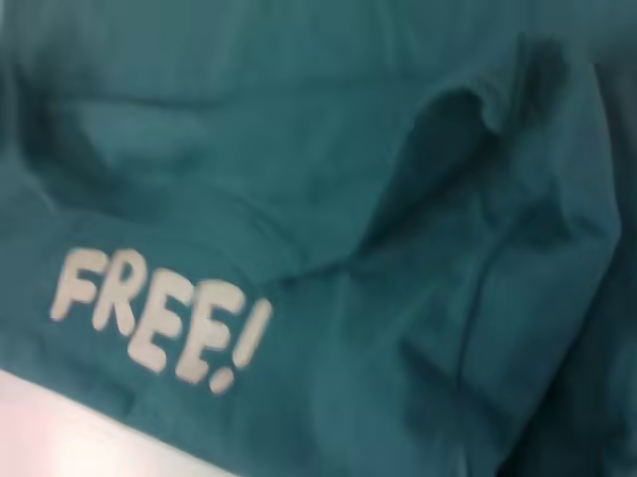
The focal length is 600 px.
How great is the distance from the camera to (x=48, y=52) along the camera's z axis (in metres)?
0.45

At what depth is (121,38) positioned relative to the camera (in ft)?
1.34

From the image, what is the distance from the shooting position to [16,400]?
428mm

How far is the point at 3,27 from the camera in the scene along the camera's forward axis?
0.47 m

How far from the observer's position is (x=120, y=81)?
404 millimetres

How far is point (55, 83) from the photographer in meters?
0.44
